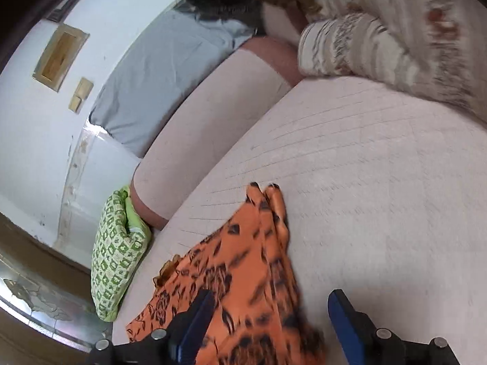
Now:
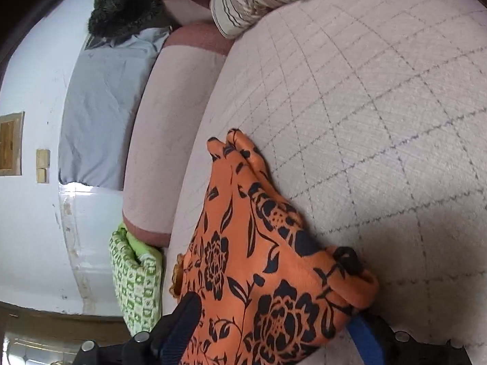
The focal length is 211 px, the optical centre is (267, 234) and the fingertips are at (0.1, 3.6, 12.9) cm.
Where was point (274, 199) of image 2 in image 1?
[287, 281]
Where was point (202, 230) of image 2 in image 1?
[211, 252]
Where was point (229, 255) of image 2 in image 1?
[229, 291]
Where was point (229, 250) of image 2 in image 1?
[231, 288]
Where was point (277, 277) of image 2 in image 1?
[262, 331]
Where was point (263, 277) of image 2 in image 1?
[252, 325]
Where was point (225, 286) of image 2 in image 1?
[218, 312]
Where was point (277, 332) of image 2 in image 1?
out of view
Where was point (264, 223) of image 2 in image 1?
[271, 292]
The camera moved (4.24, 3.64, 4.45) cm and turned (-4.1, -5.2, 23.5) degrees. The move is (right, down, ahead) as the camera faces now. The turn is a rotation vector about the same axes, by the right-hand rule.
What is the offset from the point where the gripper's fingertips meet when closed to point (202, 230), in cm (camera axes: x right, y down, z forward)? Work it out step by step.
Match in image 1: (211, 252)
Lens distortion: small
With the camera's turn undone = (211, 252) rotated by (4.1, 5.2, -23.5) degrees = (239, 254)
Parallax in x = 239 - 202 = 37 px
Pixels from centre = 239 - 267 = -28 px
Depth = (focal length * move right - pixels from centre * move ahead) / parallax = (211 * 4.24 - (-28) * 4.45) / 37 = (894.64 - (-124.6)) / 37 = 1019.24 / 37 = 27.5 cm
Right of the camera ~ -8.7 cm
Down from the camera ~ -0.6 cm
From the fingertips = (right, down, depth) - fingertips = (-8.7, -0.6, 27.5) - (0.1, 3.6, 12.9) = (-8.8, -4.2, 14.6) cm
Between the fingers? no
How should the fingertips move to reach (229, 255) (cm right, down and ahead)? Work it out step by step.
Match in image 1: (229, 291)
Lens distortion: small
With the camera's turn undone = (229, 291) rotated by (4.1, 5.2, -23.5) degrees = (271, 281)
Parallax in x = 271 - 229 = 42 px
Pixels from centre = 271 - 267 = 4 px
Depth = (focal length * move right - pixels from centre * move ahead) / parallax = (211 * 4.24 - 4 * 4.45) / 42 = (894.64 - 17.8) / 42 = 876.84 / 42 = 20.9 cm
Right of the camera = (x - centre x) * depth / focal length = (229 - 267) * 20.9 / 211 = -3.8 cm
Down from the camera = (y - centre y) * depth / focal length = (255 - 234) * 20.9 / 211 = 2.1 cm
From the fingertips = (right, down, depth) - fingertips = (-3.8, 2.1, 20.9) - (0.1, 3.6, 12.9) = (-3.9, -1.5, 8.0) cm
Between the fingers? no
